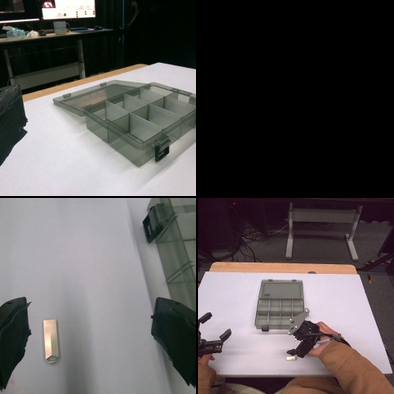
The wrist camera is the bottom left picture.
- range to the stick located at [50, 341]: 16 centimetres
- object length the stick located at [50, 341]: 4 centimetres
